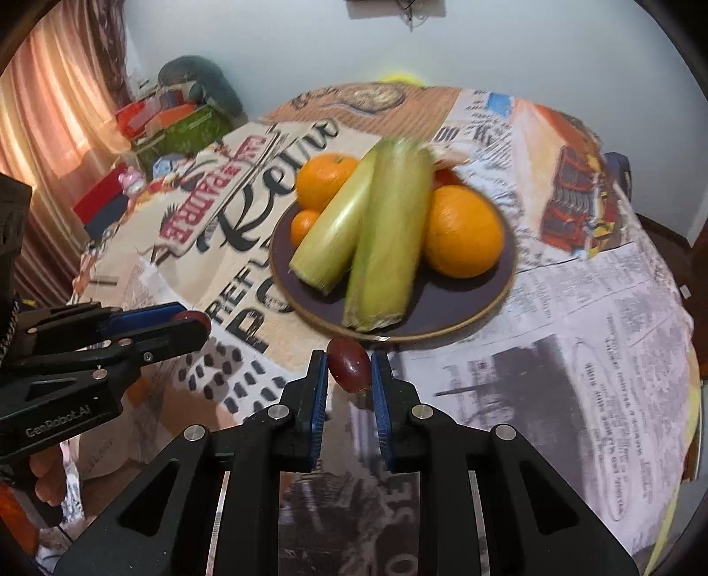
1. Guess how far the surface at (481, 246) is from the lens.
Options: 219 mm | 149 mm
149 mm
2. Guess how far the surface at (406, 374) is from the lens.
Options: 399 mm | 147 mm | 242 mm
147 mm
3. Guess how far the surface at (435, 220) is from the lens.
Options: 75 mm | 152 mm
152 mm
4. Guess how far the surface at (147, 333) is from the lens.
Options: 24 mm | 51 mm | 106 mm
106 mm
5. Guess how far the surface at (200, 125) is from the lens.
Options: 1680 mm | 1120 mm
1120 mm
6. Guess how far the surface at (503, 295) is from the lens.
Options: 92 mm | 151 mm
151 mm
